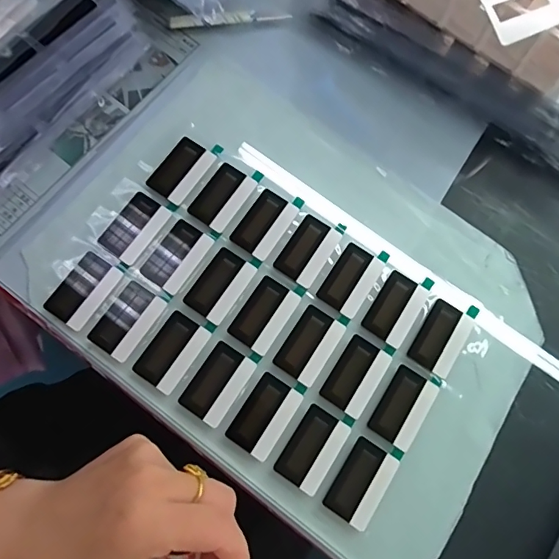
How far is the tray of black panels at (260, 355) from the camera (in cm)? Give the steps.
Edge pixels: (118, 212), (417, 436)
Real size ≈ 28.1 cm
Size in pixels = √((417 - 118)² + (436 - 212)²) = 374 px
Focal length ≈ 470 px
Depth = focal length × real size / size in pixels = 470 × 28.1 / 374 = 35.3 cm
